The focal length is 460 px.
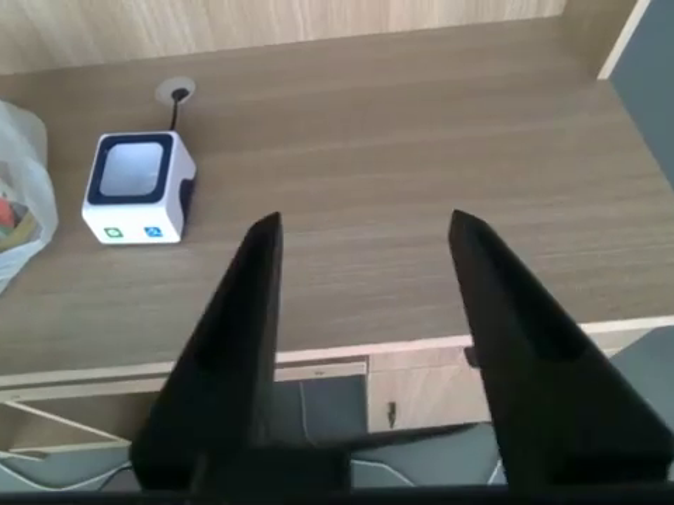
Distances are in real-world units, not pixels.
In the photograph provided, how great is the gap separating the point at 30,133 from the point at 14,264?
0.667 feet

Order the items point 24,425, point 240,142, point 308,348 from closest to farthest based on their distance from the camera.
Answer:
point 308,348 → point 240,142 → point 24,425

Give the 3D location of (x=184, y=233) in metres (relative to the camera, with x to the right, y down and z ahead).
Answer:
(-0.175, -0.022, 0.525)

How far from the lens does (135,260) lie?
0.510m

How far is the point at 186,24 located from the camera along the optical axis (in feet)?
2.127

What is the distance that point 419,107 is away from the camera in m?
0.610

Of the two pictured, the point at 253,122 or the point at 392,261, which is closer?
the point at 392,261

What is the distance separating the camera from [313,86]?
0.644 m

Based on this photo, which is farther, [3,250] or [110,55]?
[110,55]

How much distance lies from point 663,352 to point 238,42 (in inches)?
48.98

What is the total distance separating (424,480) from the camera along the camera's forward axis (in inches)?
40.88

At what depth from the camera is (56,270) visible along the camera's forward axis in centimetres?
50.8

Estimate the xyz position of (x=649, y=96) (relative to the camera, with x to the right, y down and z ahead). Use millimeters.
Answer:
(1101, -552, 1619)

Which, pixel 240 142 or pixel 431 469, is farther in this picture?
pixel 431 469

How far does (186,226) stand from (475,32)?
1.672ft

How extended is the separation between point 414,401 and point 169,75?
0.648 meters

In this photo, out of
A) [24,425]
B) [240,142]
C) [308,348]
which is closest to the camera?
[308,348]

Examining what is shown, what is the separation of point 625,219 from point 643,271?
6.5cm

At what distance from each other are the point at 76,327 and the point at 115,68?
0.426 metres

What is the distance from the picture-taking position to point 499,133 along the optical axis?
57.9 centimetres

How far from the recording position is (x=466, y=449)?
105.7 cm

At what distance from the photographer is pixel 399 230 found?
511mm

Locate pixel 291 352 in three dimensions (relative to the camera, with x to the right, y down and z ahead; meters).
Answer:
(-0.044, 0.098, 0.446)
